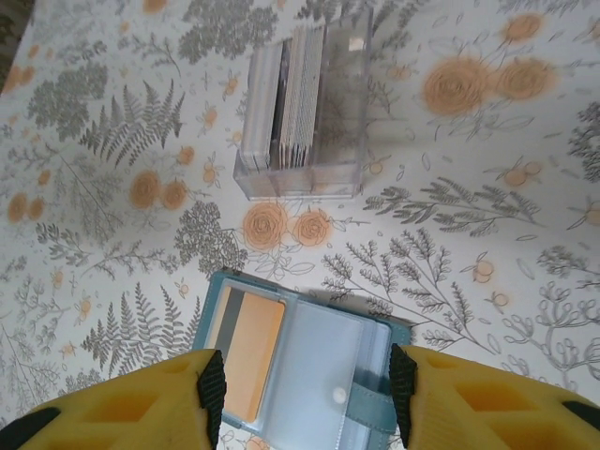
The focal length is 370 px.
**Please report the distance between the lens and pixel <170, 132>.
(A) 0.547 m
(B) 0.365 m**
B

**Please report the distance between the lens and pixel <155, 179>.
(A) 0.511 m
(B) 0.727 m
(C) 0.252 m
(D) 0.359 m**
D

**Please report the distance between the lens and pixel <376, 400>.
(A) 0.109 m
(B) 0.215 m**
B

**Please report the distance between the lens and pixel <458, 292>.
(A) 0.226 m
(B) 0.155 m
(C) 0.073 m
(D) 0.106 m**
A

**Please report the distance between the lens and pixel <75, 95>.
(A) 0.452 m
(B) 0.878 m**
A

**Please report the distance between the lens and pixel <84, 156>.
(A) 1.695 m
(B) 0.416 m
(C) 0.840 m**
B

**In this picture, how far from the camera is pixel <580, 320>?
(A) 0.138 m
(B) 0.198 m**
B

